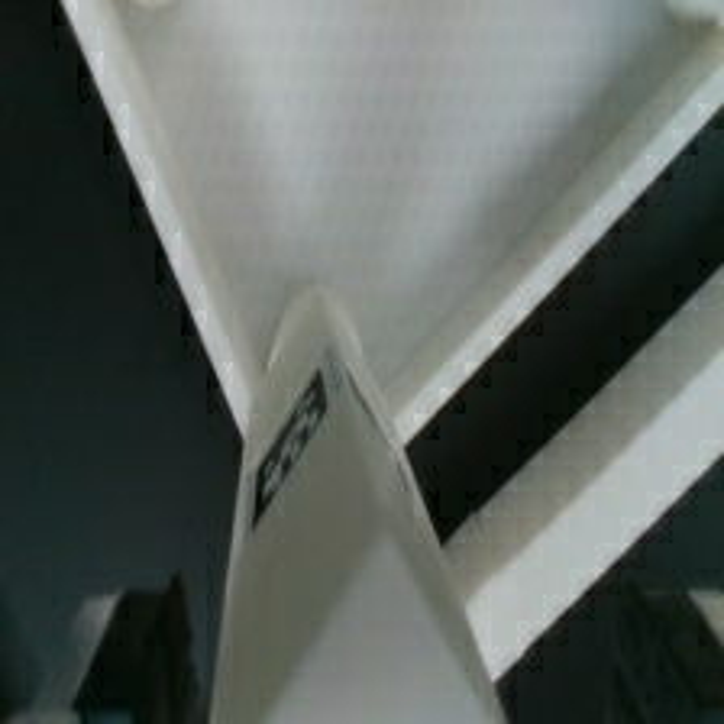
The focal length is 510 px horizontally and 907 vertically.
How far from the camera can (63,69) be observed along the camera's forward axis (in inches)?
6.93

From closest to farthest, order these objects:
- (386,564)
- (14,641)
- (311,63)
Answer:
(386,564), (311,63), (14,641)

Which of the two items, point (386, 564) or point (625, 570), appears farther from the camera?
point (625, 570)

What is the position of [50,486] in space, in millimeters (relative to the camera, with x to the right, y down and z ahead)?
(-120, 28, 194)

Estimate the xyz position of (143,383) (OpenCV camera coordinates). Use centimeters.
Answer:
(-8.4, 0.6, 19.2)

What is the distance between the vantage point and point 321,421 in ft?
0.300

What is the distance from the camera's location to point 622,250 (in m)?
0.199

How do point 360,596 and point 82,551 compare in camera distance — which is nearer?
point 360,596

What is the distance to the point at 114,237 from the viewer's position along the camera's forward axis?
0.184 metres

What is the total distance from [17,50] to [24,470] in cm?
8.5

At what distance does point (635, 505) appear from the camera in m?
0.181

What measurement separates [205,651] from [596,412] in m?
0.165

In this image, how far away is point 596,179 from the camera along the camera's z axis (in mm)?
190

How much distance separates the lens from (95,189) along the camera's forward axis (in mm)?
182

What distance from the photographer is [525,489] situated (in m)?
0.199

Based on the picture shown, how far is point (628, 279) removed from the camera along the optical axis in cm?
20.1

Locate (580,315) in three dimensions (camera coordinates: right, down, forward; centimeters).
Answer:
(8.4, -0.9, 20.1)

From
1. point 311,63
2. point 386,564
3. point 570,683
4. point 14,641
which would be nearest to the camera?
point 386,564

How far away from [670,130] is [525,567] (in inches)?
4.05

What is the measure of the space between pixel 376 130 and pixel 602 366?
4.13 inches

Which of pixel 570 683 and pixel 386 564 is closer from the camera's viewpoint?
pixel 386 564

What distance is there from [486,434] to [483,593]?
3.9 cm
